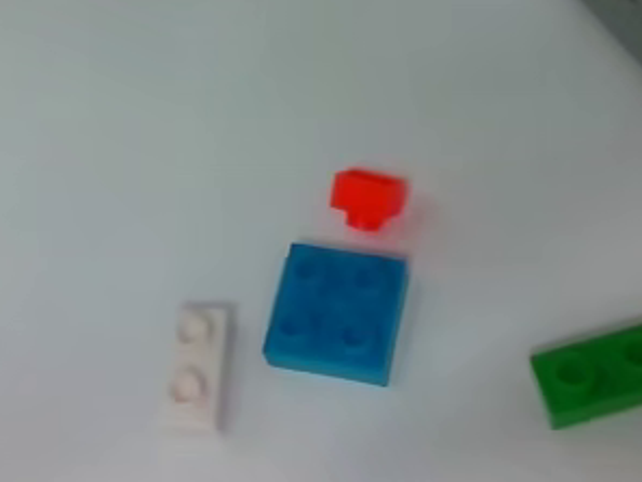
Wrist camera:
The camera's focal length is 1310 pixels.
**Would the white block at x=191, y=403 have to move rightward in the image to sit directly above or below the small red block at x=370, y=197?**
Yes.

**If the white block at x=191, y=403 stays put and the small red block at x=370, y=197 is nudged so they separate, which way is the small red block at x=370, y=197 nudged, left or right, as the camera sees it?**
Right.

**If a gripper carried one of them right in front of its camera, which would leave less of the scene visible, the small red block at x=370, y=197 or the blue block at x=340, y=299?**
The blue block.

